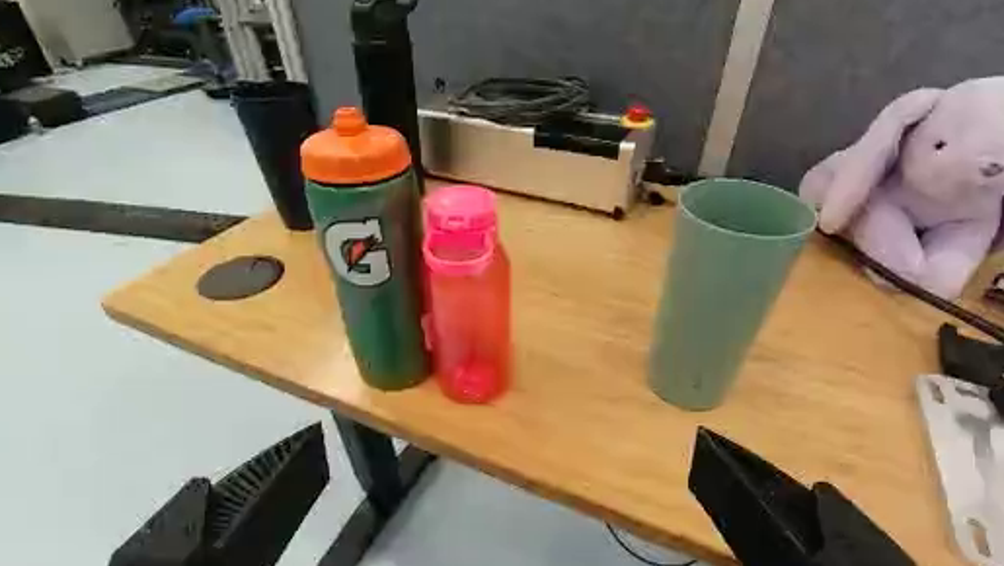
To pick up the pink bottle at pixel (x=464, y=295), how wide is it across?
5.9 centimetres or so.

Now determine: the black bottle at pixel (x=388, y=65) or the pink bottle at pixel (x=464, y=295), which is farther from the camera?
The black bottle, by depth.

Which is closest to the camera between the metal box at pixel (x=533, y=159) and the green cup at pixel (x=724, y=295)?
I'd say the green cup.

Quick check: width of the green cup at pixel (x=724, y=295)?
Around 7.3 centimetres, I'd say.

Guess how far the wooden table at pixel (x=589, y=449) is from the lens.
Estimated at 34.4 centimetres.

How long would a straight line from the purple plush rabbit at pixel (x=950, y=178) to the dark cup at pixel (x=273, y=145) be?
They're about 67.0 centimetres apart.

